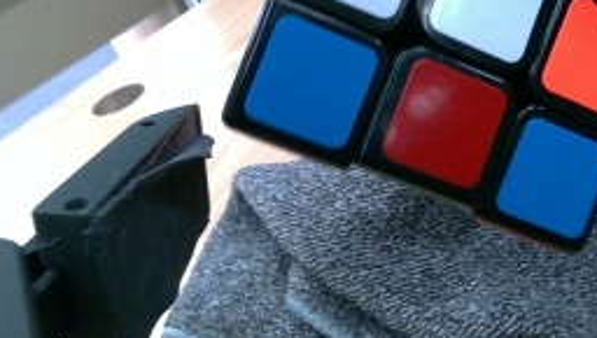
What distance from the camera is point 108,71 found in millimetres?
543

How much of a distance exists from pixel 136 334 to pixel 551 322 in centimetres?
11.7

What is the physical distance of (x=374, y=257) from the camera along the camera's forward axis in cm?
17.8

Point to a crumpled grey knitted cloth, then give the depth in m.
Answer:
(413, 290), 0.171 m

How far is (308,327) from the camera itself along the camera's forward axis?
0.607 feet

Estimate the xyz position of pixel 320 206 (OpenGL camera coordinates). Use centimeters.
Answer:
(0.9, -1.4, -19.3)

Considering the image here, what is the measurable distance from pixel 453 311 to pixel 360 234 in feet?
0.134

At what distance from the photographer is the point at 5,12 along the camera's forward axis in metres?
1.494

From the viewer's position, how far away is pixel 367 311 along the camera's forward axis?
0.568ft

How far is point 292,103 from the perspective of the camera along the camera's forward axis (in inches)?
3.40

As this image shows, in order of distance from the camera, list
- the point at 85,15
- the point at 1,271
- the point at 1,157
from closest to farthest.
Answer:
the point at 1,271, the point at 1,157, the point at 85,15

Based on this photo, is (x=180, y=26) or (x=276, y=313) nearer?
(x=276, y=313)

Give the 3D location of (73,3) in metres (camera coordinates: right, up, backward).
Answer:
(-0.693, 0.517, -1.620)

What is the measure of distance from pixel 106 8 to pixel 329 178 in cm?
170.9

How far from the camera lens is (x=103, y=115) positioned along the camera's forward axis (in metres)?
0.460

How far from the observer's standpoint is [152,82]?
1.577 feet

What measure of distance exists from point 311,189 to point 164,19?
1.813 meters

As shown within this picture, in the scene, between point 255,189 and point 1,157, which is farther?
point 1,157
